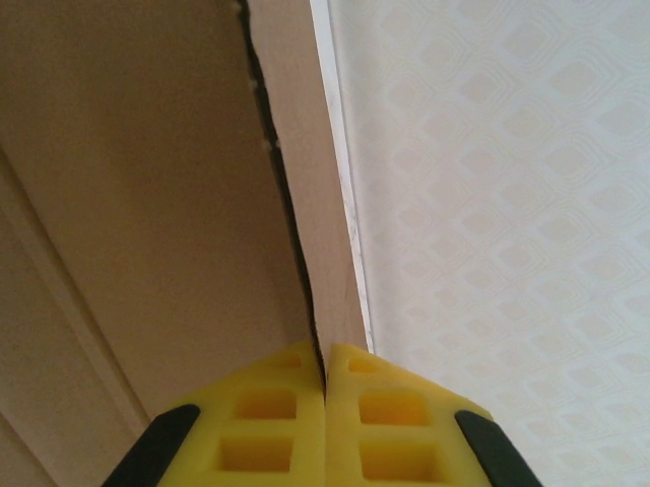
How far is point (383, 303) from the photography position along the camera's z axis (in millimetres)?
510

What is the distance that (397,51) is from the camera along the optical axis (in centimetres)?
36.7

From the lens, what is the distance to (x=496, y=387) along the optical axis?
46.8 centimetres

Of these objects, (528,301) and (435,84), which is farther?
(528,301)

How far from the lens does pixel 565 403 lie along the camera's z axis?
426 mm

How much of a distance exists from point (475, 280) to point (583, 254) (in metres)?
0.104

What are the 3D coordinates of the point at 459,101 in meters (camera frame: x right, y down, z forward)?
(0.122, -0.126, 0.356)

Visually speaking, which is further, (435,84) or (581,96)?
(435,84)

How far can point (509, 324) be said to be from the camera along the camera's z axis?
1.387 ft

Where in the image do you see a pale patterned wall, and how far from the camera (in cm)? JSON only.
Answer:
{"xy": [508, 203], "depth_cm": 37.0}

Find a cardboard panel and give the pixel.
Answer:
(152,203)

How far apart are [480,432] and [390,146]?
1.246ft

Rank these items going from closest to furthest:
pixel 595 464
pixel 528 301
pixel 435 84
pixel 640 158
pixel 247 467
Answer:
pixel 247 467 < pixel 640 158 < pixel 435 84 < pixel 528 301 < pixel 595 464

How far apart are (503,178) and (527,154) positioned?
29 mm

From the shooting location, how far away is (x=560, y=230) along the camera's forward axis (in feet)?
1.163

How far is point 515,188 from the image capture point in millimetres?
361

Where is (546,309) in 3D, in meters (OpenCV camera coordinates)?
(0.222, 0.068, 0.392)

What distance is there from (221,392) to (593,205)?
0.363m

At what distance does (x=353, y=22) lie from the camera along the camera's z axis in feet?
1.236
